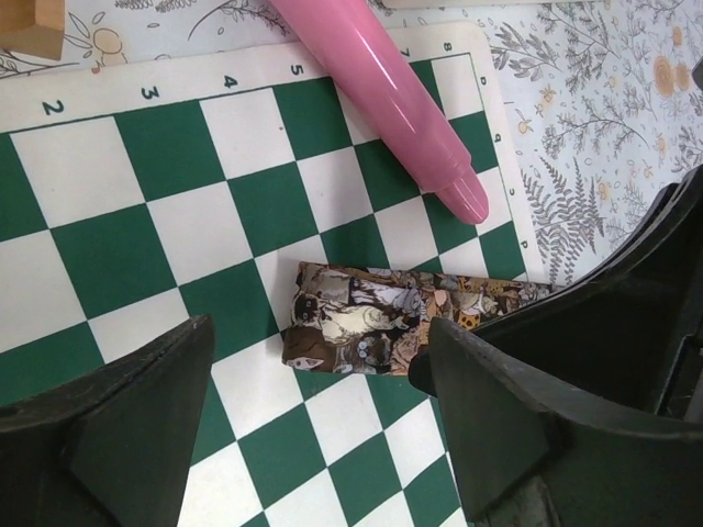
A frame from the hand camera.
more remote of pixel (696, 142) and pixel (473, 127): pixel (696, 142)
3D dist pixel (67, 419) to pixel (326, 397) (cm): 17.6
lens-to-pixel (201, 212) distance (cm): 20.2
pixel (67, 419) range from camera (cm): 6.6
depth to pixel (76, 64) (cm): 17.7
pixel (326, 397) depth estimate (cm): 23.4
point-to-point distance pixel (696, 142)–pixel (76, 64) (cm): 56.3
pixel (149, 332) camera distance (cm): 18.7
